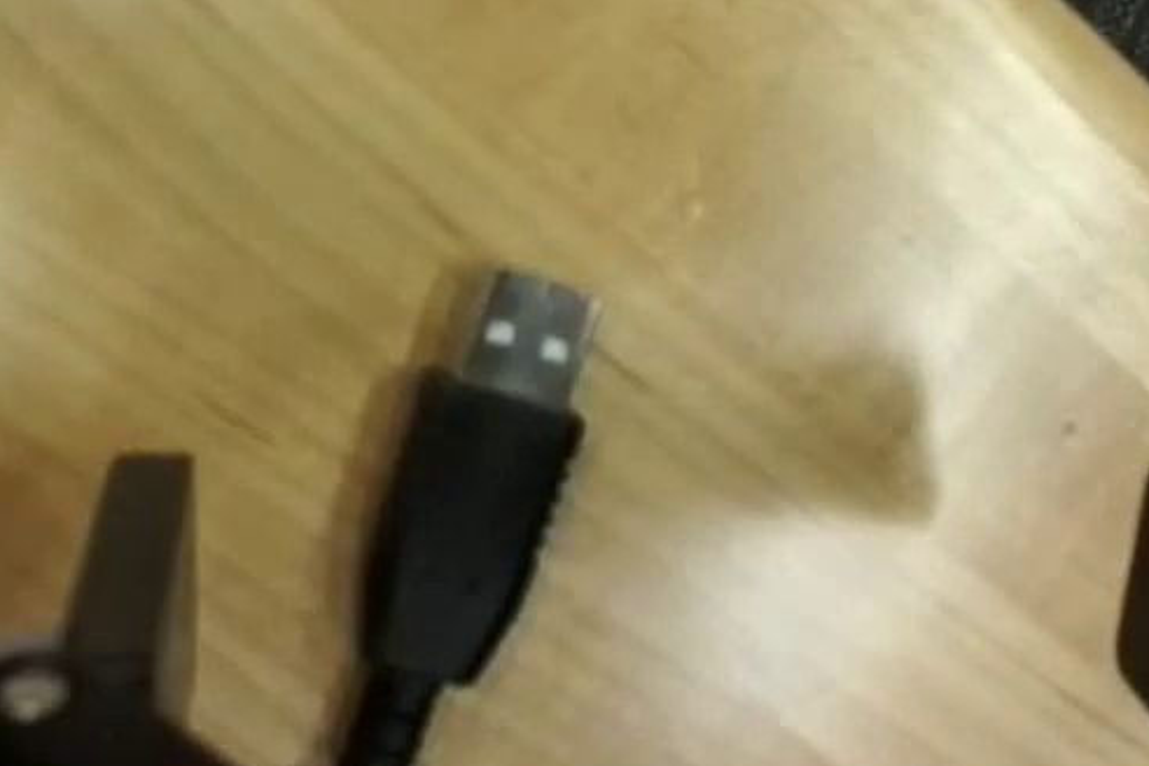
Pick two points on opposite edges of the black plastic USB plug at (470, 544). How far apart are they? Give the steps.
Physical span ≈ 1.7 cm
Edge pixels: (376, 513), (535, 566)
Span in the image = sqrt((535 - 376)^2 + (566 - 513)^2) = 168 px
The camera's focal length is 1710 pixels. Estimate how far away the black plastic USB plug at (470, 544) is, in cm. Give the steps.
Depth = focal length * physical span / span in the image = 1710 * 1.7 / 168 = 17.3 cm
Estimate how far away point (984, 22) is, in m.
0.179
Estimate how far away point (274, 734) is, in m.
0.182
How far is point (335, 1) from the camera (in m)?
0.171
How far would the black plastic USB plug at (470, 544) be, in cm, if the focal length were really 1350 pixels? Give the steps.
Depth = focal length * physical span / span in the image = 1350 * 1.7 / 168 = 13.7 cm
